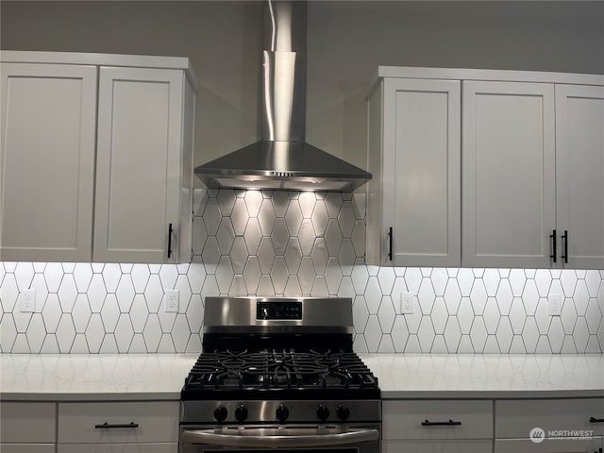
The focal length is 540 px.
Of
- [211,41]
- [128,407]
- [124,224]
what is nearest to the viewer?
[128,407]

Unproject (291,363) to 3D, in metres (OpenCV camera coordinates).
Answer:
(-0.05, 0.63, 2.50)

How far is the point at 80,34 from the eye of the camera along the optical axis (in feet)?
9.54

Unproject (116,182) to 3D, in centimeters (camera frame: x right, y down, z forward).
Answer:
(-86, -20, 253)

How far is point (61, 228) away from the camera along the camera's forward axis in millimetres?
2502

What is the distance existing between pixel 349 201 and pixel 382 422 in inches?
47.7

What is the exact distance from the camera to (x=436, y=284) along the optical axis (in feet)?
9.72

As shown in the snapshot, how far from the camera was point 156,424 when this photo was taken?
6.89ft

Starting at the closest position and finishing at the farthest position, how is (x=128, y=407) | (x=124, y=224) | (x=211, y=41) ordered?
(x=128, y=407) < (x=124, y=224) < (x=211, y=41)

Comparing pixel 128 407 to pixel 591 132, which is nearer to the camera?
pixel 128 407

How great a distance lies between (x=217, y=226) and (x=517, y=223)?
1524mm

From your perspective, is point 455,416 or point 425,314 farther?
point 425,314

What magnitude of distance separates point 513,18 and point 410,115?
1.02m

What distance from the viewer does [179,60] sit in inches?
101

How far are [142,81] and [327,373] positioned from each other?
1580 mm

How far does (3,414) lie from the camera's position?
6.79ft

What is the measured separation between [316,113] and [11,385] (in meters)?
1.94

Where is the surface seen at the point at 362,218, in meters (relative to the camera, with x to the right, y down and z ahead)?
(0.33, -0.04, 2.96)

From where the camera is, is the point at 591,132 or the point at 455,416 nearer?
the point at 455,416

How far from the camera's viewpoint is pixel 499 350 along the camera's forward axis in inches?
117

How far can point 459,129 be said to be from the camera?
2648mm

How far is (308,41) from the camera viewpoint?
301cm

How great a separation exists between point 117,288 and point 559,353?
242 cm
